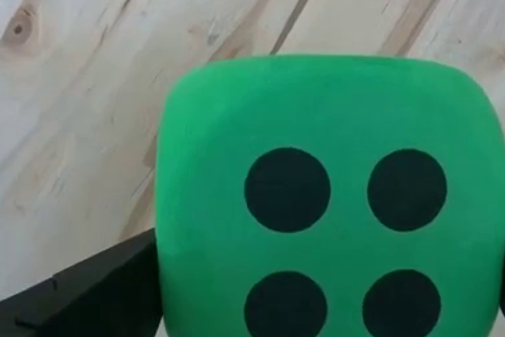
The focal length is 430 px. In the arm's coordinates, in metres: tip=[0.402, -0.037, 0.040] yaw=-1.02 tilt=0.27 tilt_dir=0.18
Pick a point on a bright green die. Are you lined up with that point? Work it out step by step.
Bright green die: at (334, 179)
Spot straight below the gripper: (332, 239)
Error right in the picture ≈ -0.004 m
Error up in the picture ≈ 0.019 m
Picture right, in the arm's axes = (cos(yaw), sin(yaw)) = (cos(-1.02), sin(-1.02)) = (0.523, -0.852)
Picture up, in the arm's axes = (-sin(yaw), cos(yaw)) = (0.852, 0.523)
Move = error right × picture right + error up × picture up = -0.004 × (0.523, -0.852) + 0.019 × (0.852, 0.523) = (0.014, 0.013) m
New position = tip + move = (0.402, -0.037) + (0.014, 0.013) = (0.416, -0.024) m
Length of the move = √(0.014² + 0.013²) = 0.019 m
Lined up (within 0.02 m)? 0.019 < 0.02, so yes
